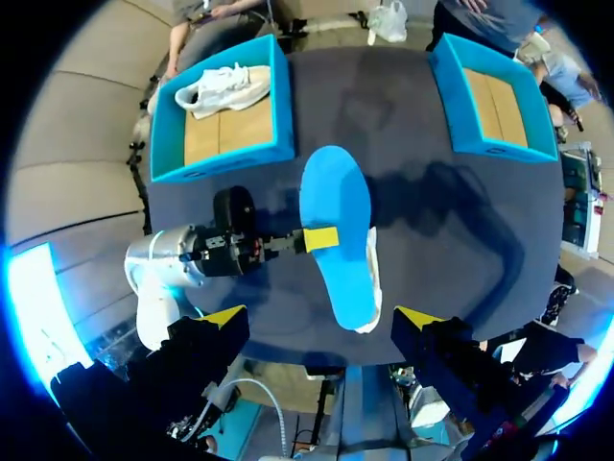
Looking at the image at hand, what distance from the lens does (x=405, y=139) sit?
423 millimetres

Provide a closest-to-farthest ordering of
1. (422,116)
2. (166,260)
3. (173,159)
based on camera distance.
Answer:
(166,260)
(422,116)
(173,159)

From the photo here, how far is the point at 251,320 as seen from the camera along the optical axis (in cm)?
58.0

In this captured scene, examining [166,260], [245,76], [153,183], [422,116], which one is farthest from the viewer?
[153,183]

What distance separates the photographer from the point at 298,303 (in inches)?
21.37

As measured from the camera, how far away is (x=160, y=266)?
0.223 meters

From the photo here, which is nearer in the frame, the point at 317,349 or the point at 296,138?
the point at 296,138

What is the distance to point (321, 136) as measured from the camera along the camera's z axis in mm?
446

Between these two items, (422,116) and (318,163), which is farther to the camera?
(422,116)

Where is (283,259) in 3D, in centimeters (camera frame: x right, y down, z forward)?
(-9.8, 6.2, 52.2)

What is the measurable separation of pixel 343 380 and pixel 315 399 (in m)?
1.277

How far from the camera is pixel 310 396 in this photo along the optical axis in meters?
1.632

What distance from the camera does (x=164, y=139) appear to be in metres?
0.394

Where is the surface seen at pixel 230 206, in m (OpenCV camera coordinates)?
(-0.107, -0.035, 0.222)

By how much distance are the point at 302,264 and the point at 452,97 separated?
0.584 metres

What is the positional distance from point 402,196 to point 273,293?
0.430 meters

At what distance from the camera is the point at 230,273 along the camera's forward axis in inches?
8.99

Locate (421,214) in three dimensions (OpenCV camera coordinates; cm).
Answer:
(24.9, -5.3, 45.5)

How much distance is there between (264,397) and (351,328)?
7.904 feet

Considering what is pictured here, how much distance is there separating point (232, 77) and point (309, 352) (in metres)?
0.818

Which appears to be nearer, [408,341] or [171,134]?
[408,341]

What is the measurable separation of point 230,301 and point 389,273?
486mm

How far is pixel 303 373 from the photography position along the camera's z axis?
155.1 cm
